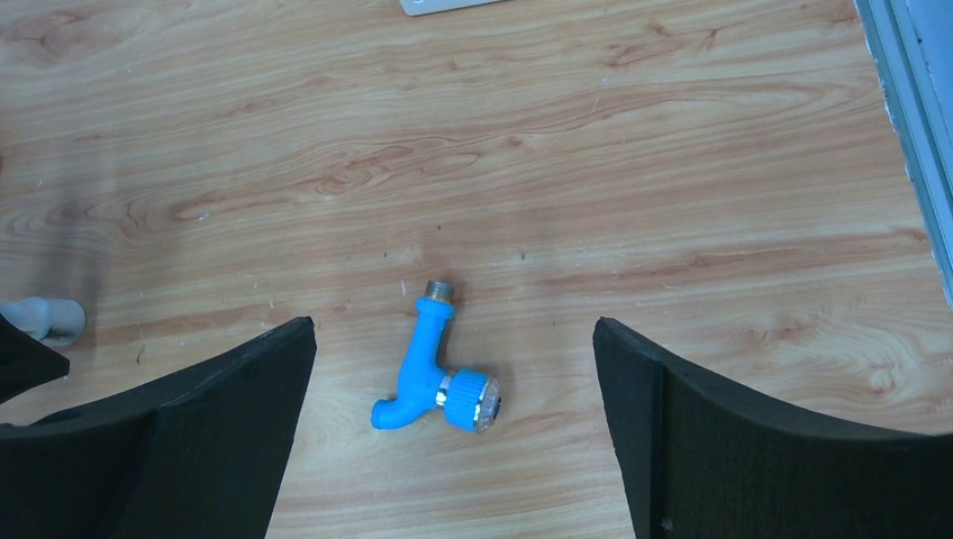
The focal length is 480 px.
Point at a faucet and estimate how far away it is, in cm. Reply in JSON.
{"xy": [461, 392], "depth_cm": 30.8}
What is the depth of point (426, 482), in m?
0.34
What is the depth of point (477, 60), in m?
0.38
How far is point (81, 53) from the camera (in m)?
0.44
